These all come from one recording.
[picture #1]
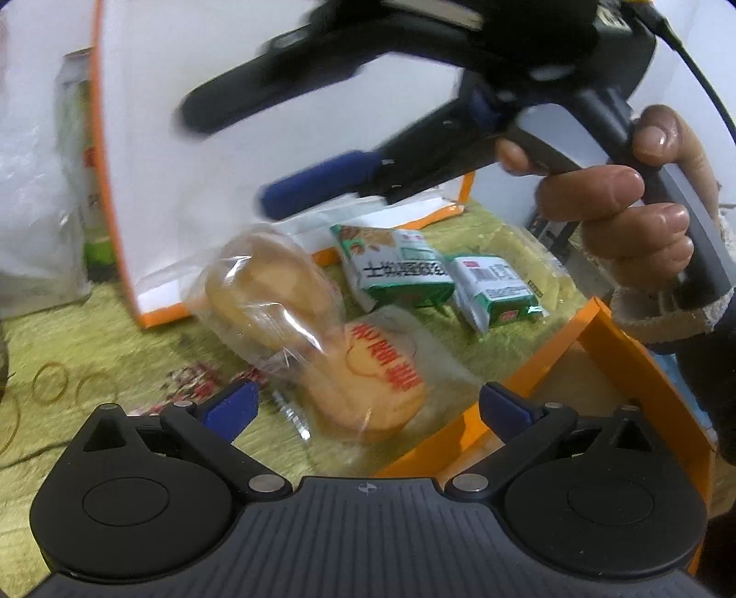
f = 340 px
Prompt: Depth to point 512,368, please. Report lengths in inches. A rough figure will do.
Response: 11

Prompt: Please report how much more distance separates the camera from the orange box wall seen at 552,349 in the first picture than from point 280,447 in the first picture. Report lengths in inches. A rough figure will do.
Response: 2

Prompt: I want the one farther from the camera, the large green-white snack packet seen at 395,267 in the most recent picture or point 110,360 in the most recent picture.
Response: large green-white snack packet seen at 395,267 in the most recent picture

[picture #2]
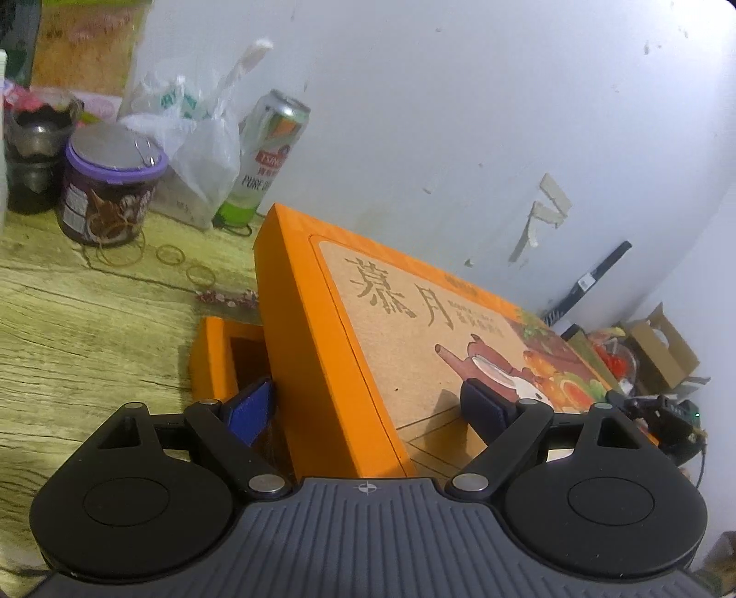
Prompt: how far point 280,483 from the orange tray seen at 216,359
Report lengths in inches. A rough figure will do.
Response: 6

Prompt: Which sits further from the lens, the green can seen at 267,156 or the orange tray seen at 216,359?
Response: green can

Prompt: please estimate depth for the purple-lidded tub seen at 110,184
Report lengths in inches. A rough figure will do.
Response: 8

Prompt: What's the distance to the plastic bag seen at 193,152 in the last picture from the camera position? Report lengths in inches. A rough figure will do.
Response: 11

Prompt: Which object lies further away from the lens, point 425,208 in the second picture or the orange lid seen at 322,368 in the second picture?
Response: point 425,208 in the second picture

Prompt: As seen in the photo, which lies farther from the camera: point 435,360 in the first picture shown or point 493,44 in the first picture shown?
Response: point 435,360 in the first picture shown

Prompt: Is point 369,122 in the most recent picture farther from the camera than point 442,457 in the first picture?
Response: yes

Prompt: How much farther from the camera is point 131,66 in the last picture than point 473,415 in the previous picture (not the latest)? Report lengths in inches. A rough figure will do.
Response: 3

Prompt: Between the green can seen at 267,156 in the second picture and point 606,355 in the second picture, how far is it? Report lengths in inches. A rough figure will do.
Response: 52

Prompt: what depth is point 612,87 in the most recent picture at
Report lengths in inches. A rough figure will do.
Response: 19

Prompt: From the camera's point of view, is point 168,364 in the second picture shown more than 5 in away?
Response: yes

